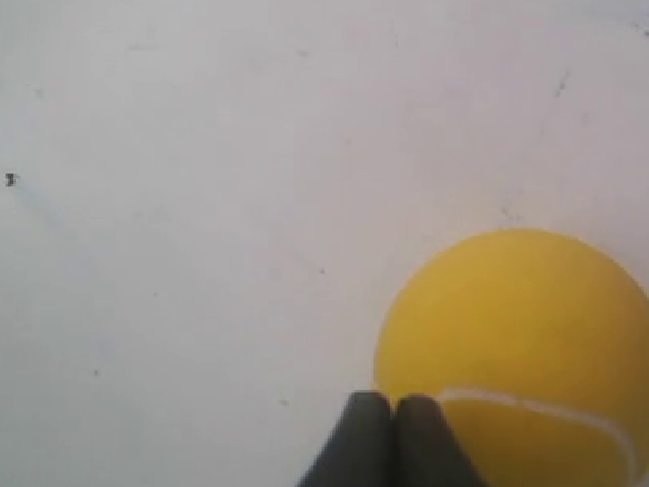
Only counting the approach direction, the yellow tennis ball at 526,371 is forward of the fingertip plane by 9 millimetres.
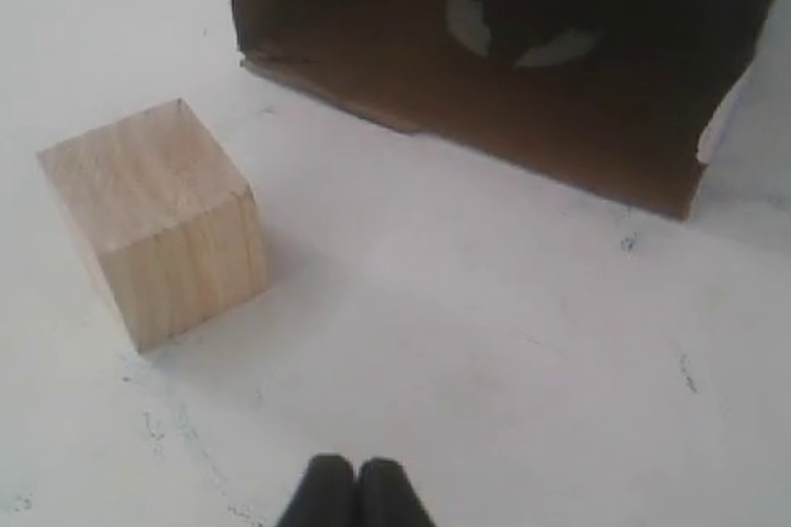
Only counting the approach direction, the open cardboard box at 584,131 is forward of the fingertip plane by 301 millimetres.
